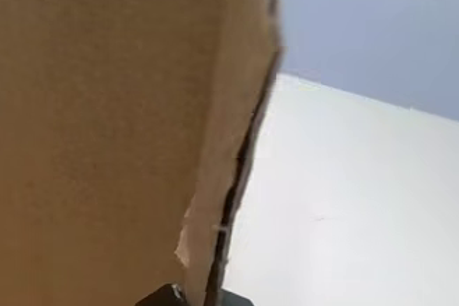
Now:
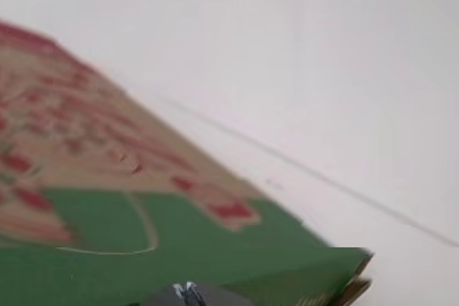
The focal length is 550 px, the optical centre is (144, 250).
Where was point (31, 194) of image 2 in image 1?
out of view
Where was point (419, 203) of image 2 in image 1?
out of view
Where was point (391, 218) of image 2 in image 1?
out of view
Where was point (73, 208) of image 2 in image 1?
out of view
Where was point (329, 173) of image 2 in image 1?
out of view
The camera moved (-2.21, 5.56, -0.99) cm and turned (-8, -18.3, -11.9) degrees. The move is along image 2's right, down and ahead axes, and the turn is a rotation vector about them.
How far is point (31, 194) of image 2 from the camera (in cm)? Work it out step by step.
Same point in image 1: out of view, so can't triangulate
Estimated depth ≈ 13.9 cm
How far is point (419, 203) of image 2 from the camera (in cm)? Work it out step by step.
Same point in image 1: out of view, so can't triangulate
Estimated depth ≈ 29.4 cm
